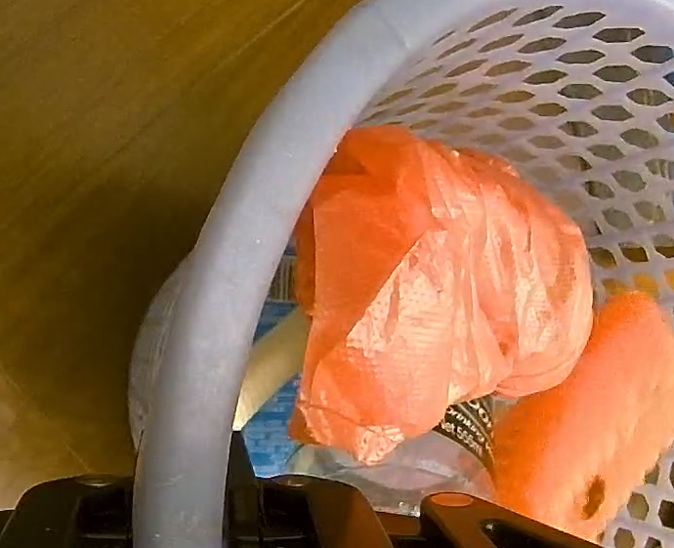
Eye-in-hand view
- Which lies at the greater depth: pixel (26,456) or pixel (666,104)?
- pixel (26,456)
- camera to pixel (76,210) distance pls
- 28.0 cm
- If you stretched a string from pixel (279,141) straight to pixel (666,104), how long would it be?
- 14.4 cm
